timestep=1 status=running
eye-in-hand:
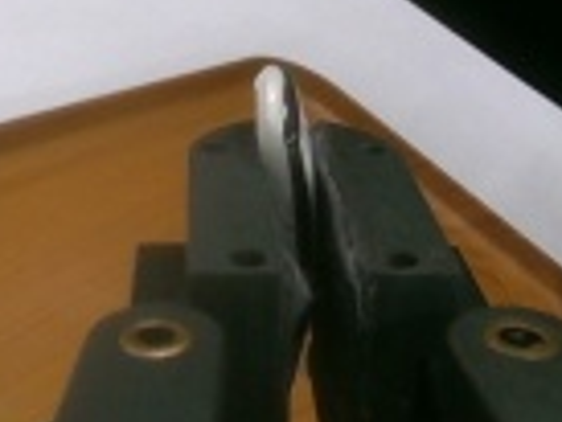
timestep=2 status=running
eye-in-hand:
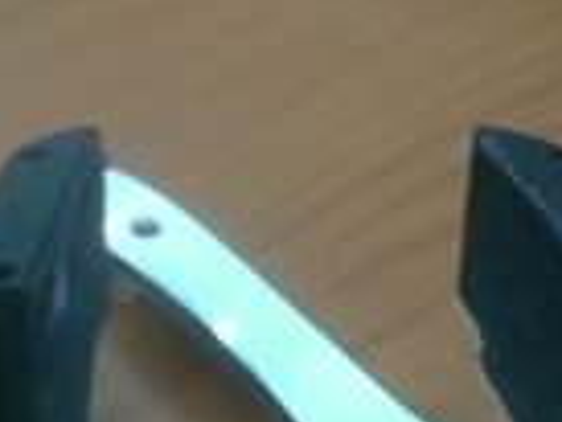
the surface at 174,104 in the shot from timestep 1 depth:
34 cm
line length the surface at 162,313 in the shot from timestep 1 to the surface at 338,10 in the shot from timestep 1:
47 cm
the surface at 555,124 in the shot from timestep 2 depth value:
22 cm
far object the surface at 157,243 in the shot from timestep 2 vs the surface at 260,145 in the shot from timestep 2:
the surface at 260,145 in the shot from timestep 2
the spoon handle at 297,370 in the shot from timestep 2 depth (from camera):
13 cm
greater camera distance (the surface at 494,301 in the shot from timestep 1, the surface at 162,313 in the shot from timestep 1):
the surface at 494,301 in the shot from timestep 1
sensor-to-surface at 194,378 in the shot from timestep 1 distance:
7 cm
